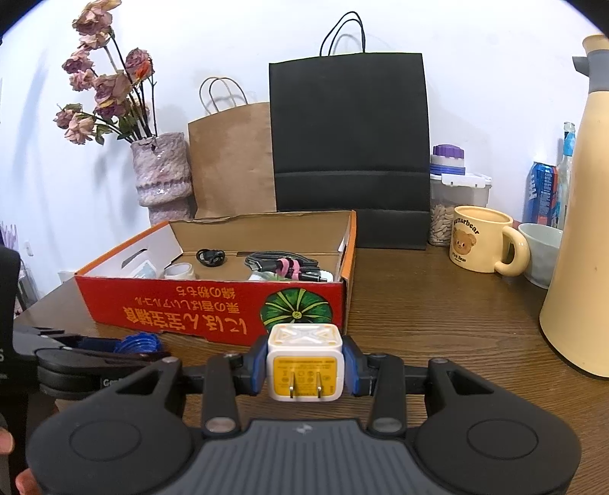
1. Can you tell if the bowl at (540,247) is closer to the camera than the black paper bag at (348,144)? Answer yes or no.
yes
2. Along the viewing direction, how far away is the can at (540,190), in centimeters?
39.1
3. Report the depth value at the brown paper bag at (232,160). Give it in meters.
0.505
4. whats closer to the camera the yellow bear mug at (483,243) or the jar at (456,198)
yellow bear mug
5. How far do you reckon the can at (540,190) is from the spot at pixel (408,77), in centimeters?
33.5
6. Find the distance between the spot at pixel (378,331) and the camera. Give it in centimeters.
26.4
